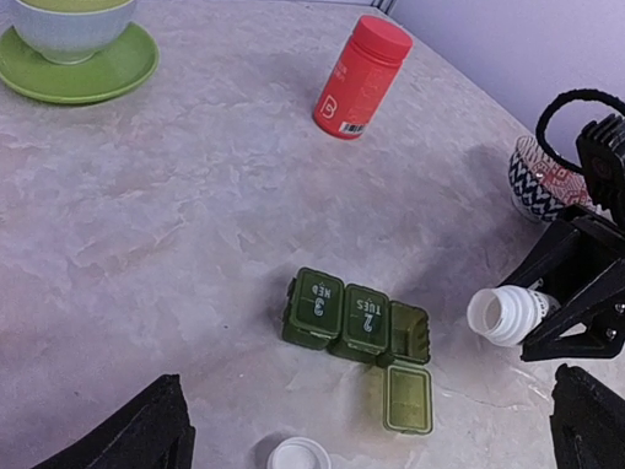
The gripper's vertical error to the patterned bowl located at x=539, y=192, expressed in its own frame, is 0.096 meters down.
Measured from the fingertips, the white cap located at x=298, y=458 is 0.126 meters away.
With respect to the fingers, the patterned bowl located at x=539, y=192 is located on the right.
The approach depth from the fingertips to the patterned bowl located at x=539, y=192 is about 0.297 meters.
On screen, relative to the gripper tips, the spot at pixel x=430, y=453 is lower.
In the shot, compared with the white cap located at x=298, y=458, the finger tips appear higher.
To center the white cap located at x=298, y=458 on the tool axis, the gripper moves 0.033 meters left and 0.113 meters down.
